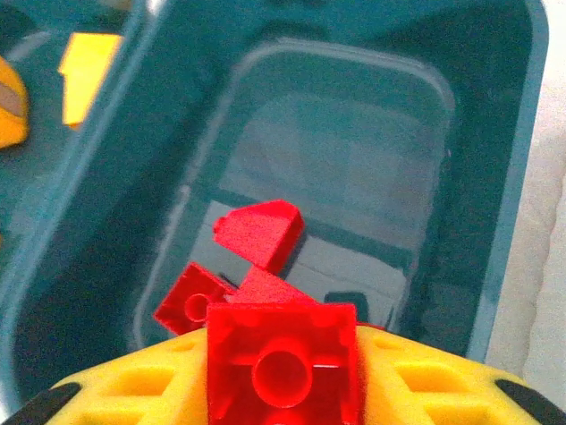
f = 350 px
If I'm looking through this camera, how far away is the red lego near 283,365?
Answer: 2.9 inches
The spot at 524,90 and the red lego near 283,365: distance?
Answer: 5.1 inches
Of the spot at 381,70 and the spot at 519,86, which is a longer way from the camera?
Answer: the spot at 381,70
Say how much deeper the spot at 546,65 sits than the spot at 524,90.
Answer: 2.7 inches
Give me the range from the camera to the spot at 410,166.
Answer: 7.5 inches
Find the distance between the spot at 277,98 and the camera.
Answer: 8.4 inches
